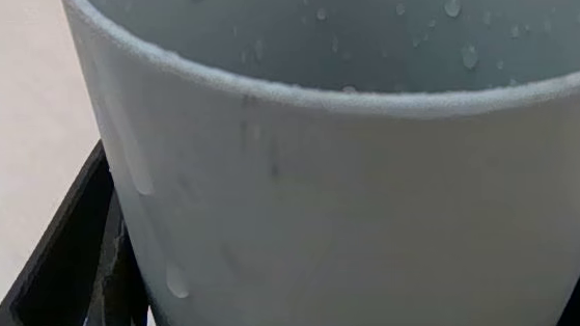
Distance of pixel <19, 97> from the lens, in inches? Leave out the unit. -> 11.5
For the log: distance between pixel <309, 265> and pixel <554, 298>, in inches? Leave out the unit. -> 1.4
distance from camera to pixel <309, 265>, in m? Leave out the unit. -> 0.070
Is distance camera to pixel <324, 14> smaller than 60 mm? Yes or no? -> No
